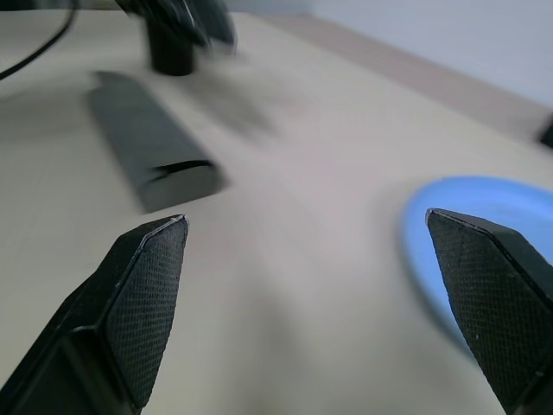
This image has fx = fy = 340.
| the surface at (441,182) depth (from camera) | 27.5 cm. |
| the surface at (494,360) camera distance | 7.0 cm. |
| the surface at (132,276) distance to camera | 6.6 cm. |
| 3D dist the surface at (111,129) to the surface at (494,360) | 29.1 cm. |
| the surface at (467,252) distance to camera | 8.1 cm. |
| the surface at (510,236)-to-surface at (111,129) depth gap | 20.6 cm. |
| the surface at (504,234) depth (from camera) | 7.3 cm. |
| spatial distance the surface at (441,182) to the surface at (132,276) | 26.8 cm. |
